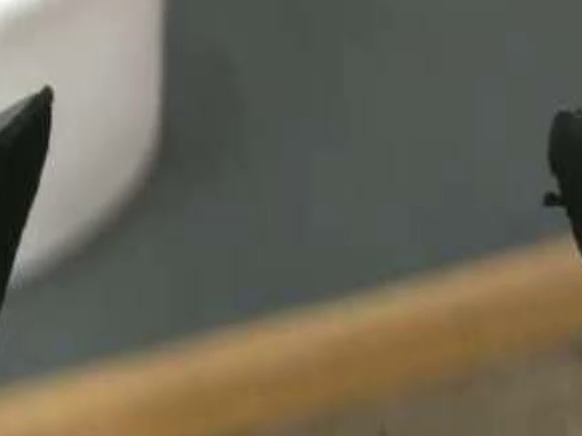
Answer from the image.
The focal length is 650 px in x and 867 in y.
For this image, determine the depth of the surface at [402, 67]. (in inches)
The depth of the surface at [402, 67] is 14.4 inches.
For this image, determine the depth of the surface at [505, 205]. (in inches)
The depth of the surface at [505, 205] is 11.0 inches.
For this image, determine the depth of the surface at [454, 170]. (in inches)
The depth of the surface at [454, 170] is 11.7 inches.
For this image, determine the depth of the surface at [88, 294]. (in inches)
The depth of the surface at [88, 294] is 9.7 inches.
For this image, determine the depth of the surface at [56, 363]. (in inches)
The depth of the surface at [56, 363] is 8.8 inches.
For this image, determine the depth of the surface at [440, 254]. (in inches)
The depth of the surface at [440, 254] is 10.2 inches.
